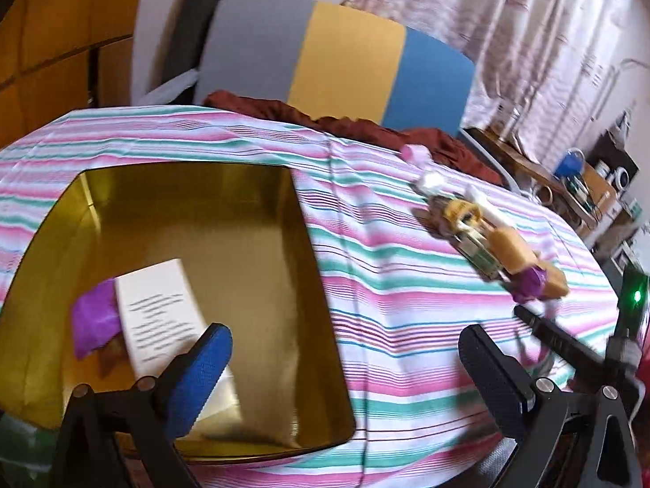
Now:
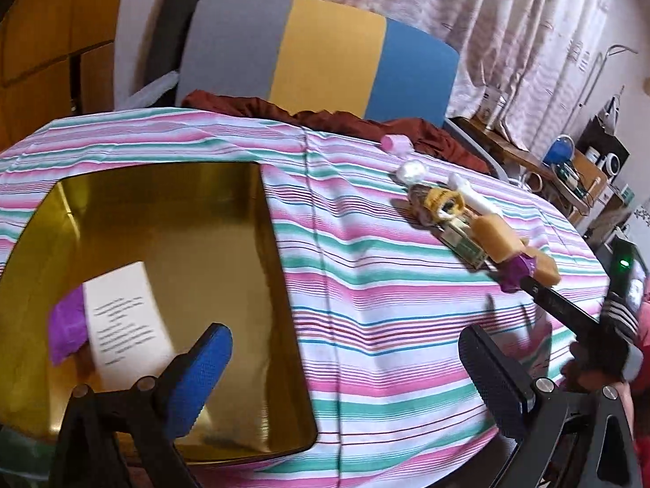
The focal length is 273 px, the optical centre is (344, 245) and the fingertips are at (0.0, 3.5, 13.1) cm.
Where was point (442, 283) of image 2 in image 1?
[459, 291]
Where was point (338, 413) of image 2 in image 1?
[365, 411]
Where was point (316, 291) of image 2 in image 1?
[345, 294]
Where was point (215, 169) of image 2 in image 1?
[244, 170]
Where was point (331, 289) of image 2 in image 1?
[359, 293]
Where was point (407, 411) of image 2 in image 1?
[427, 410]
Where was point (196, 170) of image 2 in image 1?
[224, 170]
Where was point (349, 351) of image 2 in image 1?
[376, 352]
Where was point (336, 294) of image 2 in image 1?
[363, 298]
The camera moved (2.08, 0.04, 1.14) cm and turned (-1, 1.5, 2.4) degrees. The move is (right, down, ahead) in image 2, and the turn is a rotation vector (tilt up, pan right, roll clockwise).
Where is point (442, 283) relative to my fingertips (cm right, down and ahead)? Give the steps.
Match in image 1: (459, 291)
Lens distortion: too large to triangulate
Depth by eye ~ 30.0 cm
Right of the camera ~ 11.4 cm
Down from the camera ~ 4.5 cm
From the fingertips = (right, down, depth) - fingertips = (11.4, 4.5, 30.0) - (0.0, 3.5, 13.1) = (11.4, 1.0, 16.9) cm
Would the fingertips close on that exact spot? no
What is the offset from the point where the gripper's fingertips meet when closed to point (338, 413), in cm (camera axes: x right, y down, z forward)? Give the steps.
Match in image 1: (365, 411)
Lens distortion: too large to triangulate
Depth by eye ~ 17.0 cm
Right of the camera ~ -0.4 cm
Down from the camera ~ 12.1 cm
From the fingertips = (right, down, depth) - fingertips = (-0.4, 12.1, 17.0) - (0.0, 3.5, 13.1) = (-0.4, 8.6, 3.9) cm
Would the fingertips close on that exact spot? no
